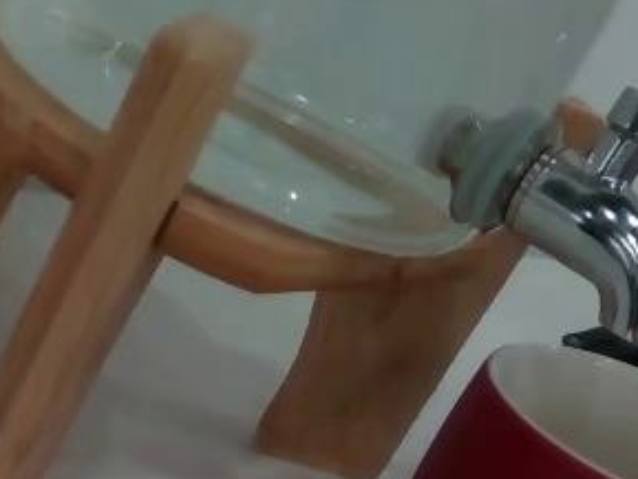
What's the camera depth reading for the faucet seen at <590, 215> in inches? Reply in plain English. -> From where the picture was taken, the faucet seen at <590, 215> is about 11.8 inches away.
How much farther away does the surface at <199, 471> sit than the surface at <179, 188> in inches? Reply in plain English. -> Taking the surface at <179, 188> as the reference, the surface at <199, 471> is farther away by 4.3 inches.
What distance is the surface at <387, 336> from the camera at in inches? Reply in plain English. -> Measured from the camera, the surface at <387, 336> is 15.0 inches away.
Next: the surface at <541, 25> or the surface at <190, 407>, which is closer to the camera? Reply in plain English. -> In the depth comparison of the surface at <541, 25> and the surface at <190, 407>, the closer one is the surface at <541, 25>.
